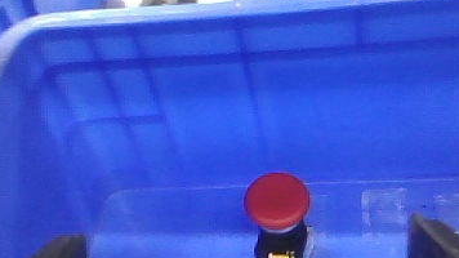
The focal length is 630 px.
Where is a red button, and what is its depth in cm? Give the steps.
Pixel: (276, 200)
Opposite edges: (255, 222), (298, 179)
Apparent size = sqrt((298 - 255)**2 + (222 - 179)**2) = 61 px
True size ~ 3.5 cm
Depth = focal length * true size / apparent size = 630 * 3.5 / 61 = 36.1 cm
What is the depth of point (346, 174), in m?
0.441
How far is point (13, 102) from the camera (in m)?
0.362
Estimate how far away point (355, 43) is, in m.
0.361
